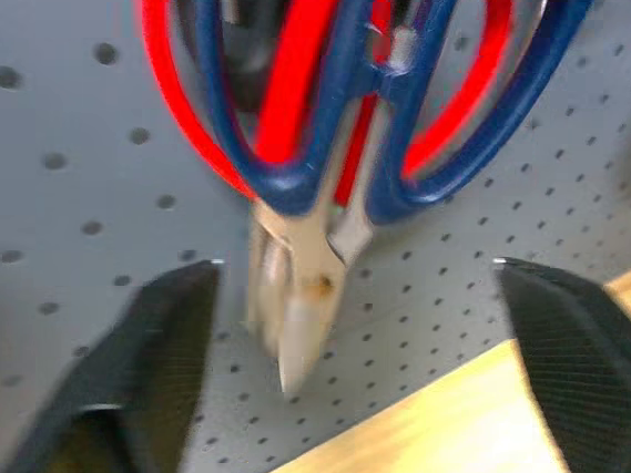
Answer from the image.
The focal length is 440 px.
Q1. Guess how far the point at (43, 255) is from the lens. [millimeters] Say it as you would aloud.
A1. one hundred forty-six millimetres

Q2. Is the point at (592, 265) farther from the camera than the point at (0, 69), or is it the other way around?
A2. the point at (592, 265)

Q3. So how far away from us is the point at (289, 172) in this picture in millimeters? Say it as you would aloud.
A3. one hundred two millimetres

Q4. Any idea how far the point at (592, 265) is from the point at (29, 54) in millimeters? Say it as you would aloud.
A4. three hundred sixty-two millimetres

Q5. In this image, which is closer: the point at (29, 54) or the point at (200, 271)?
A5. the point at (200, 271)

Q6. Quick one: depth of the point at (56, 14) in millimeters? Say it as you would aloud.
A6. one hundred eleven millimetres

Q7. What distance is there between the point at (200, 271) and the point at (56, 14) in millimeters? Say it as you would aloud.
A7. eighty millimetres

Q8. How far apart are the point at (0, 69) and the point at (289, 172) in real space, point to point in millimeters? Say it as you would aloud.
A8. eighty-three millimetres

